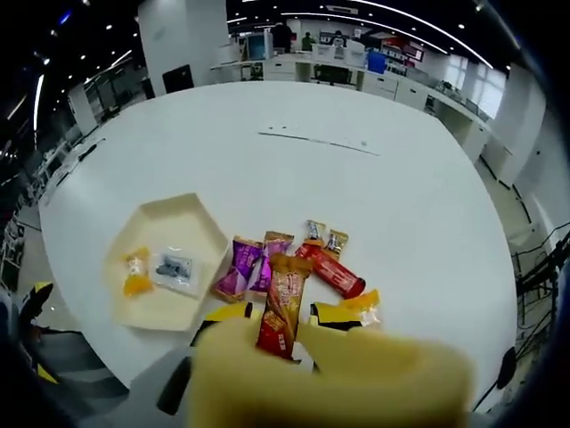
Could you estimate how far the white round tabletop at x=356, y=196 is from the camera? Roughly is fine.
approx. 296 millimeters

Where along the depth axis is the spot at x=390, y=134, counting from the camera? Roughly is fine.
approx. 442 millimeters

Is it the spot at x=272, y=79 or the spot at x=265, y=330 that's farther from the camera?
the spot at x=272, y=79

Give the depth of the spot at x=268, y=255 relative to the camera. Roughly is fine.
approx. 217 millimeters

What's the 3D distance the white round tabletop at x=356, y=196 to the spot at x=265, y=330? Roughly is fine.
approx. 258 millimeters

